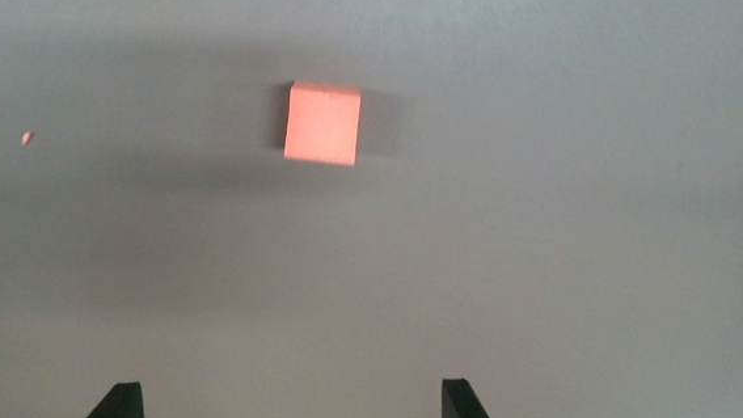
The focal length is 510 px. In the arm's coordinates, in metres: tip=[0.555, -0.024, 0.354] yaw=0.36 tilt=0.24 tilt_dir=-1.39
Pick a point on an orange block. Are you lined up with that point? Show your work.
Orange block: pixel (321, 125)
Where the gripper would land: (325, 152)
Offset right in the picture ≈ -0.003 m
Offset up in the picture ≈ 0.024 m
Picture right, in the arm's axes = (cos(yaw), sin(yaw)) = (cos(0.36), sin(0.36)) = (0.936, 0.352)
Picture up, in the arm's axes = (-sin(yaw), cos(yaw)) = (-0.352, 0.936)
Move = offset right × picture right + offset up × picture up = -0.003 × (0.936, 0.352) + 0.024 × (-0.352, 0.936) = (-0.011, 0.021) m
New position = tip + move = (0.555, -0.024) + (-0.011, 0.021) = (0.544, -0.003) m
Distance to move = √((-0.011)² + 0.021²) = 0.024 m
Lined up (within 0.02 m)? 0.024 ≥ 0.02, so no
